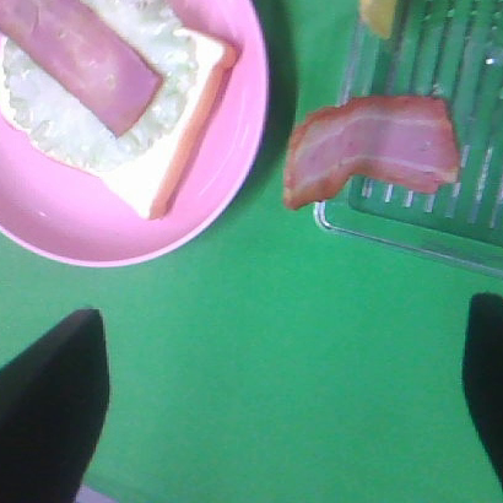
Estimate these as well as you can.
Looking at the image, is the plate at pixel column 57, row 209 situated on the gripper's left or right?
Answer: left
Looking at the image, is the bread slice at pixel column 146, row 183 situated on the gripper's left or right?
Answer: left
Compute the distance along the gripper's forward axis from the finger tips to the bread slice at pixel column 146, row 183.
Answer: about 22 cm
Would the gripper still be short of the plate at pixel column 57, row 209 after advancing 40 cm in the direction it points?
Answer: no
